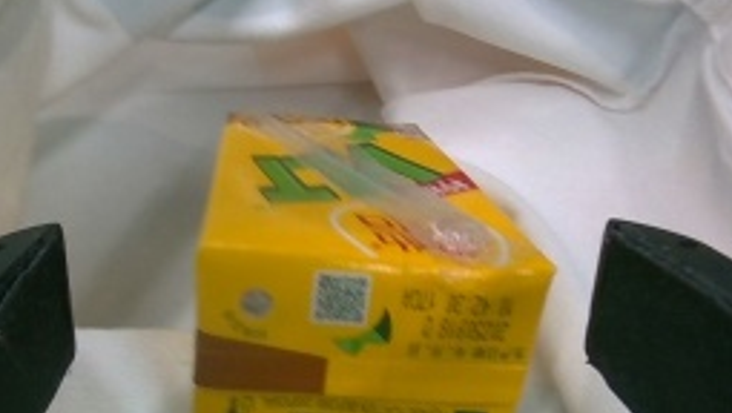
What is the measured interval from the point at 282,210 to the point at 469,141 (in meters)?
0.12

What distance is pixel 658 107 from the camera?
0.24 m

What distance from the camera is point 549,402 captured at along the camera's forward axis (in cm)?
16.3

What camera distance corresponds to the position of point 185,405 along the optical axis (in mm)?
127

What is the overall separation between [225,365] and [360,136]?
0.262 feet

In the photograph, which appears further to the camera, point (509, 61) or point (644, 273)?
point (509, 61)

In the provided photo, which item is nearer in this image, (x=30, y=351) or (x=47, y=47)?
(x=30, y=351)

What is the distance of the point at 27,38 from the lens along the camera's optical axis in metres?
0.14

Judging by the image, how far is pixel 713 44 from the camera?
0.706 feet

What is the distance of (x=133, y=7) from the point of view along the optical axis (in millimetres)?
185

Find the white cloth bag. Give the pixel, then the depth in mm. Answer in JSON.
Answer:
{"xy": [133, 156], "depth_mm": 240}

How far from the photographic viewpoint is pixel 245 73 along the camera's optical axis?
0.837ft

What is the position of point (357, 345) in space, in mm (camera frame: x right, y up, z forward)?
(-2, -26, 116)

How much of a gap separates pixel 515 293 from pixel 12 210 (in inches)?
4.94

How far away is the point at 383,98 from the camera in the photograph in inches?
9.58

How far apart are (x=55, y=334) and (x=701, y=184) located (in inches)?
8.02

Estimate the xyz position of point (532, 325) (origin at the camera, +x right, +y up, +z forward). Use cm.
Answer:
(2.8, -2.0, 11.2)

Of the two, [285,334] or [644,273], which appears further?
[285,334]
